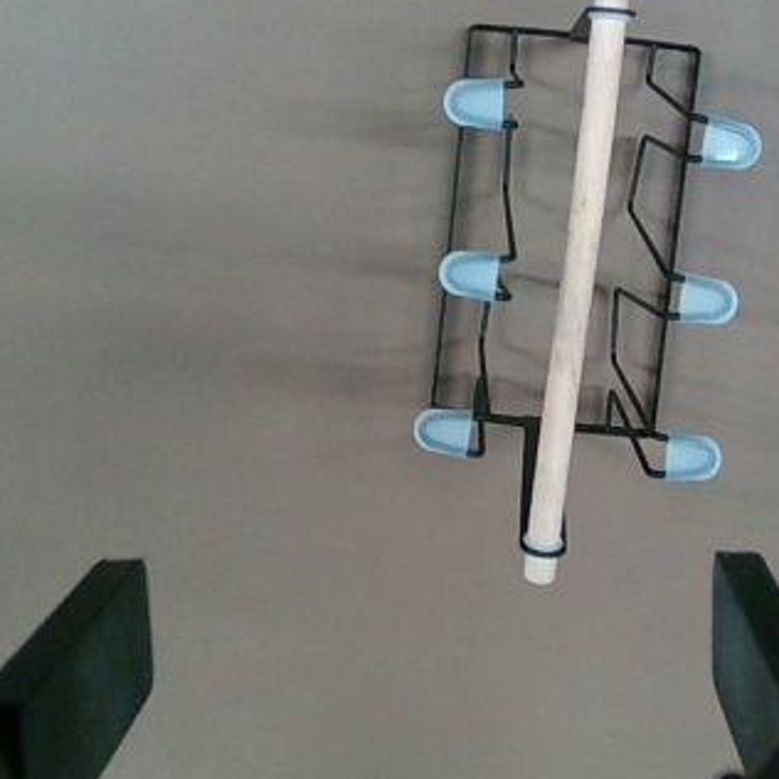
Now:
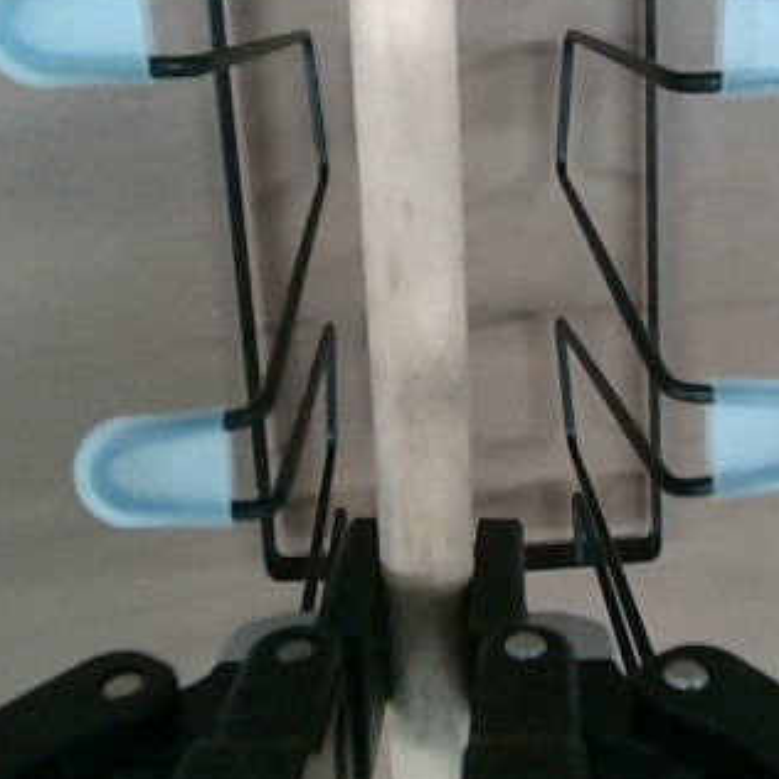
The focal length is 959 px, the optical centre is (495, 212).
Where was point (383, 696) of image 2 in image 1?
on the gripper
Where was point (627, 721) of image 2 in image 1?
on the gripper
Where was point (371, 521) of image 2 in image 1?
on the gripper
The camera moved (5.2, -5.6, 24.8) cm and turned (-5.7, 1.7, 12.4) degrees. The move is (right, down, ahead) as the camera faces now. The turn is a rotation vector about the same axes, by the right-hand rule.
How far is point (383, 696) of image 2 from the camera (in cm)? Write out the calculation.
Match in image 1: it moves with the camera, so can't triangulate
Depth ~ 14.1 cm
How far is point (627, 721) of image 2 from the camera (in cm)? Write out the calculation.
Match in image 1: it moves with the camera, so can't triangulate
Depth ~ 11.0 cm
